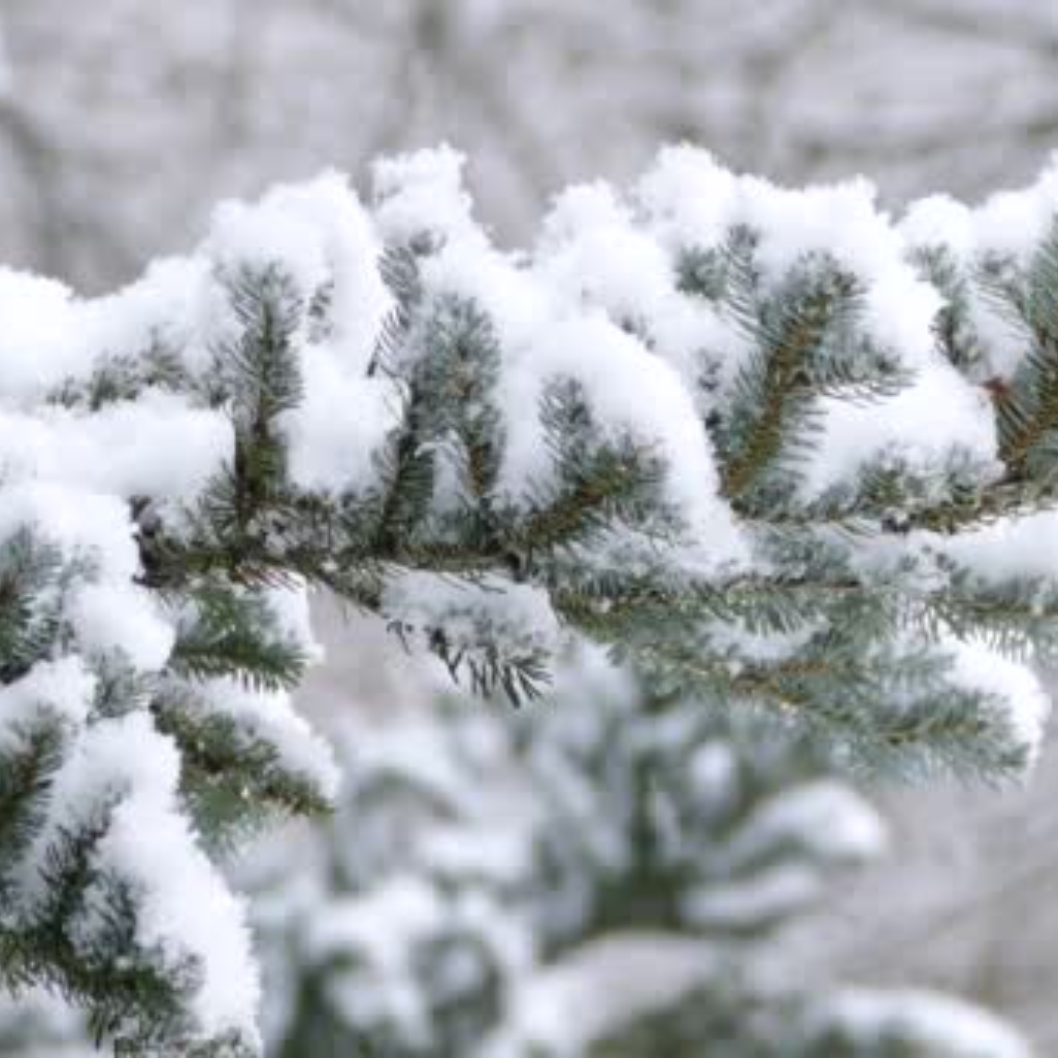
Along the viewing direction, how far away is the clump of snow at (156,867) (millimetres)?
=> roughly 959 mm
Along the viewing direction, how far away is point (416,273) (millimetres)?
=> roughly 1042 mm
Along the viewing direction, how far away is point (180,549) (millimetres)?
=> roughly 1073 mm
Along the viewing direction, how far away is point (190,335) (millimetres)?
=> roughly 1079 mm
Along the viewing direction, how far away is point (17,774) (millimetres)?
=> roughly 971 mm
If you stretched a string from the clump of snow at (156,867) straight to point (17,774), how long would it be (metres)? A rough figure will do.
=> roughly 0.06 m
